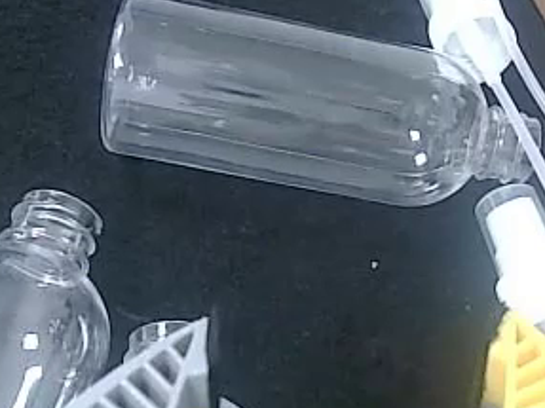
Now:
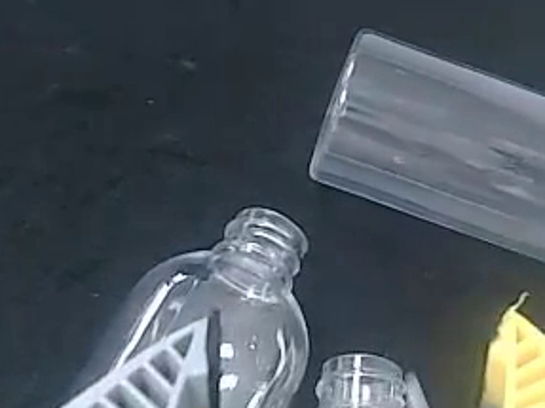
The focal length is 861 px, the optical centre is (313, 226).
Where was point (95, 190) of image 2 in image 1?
out of view
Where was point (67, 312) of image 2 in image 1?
out of view
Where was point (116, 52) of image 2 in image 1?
out of view
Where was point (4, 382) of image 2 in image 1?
out of view
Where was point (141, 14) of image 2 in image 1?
out of view
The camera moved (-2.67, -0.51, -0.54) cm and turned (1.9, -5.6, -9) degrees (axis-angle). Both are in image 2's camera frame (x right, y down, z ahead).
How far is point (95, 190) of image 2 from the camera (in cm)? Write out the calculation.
Same point in image 1: out of view, so can't triangulate
Estimated depth ≈ 23.5 cm
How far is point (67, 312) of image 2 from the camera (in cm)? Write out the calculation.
Same point in image 1: out of view, so can't triangulate
Estimated depth ≈ 21.4 cm
